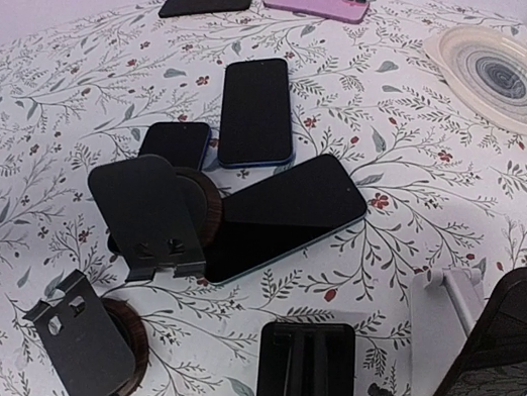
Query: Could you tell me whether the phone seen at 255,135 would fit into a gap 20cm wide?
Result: Yes.
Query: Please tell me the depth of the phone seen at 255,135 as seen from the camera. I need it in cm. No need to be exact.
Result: I'd estimate 32cm.
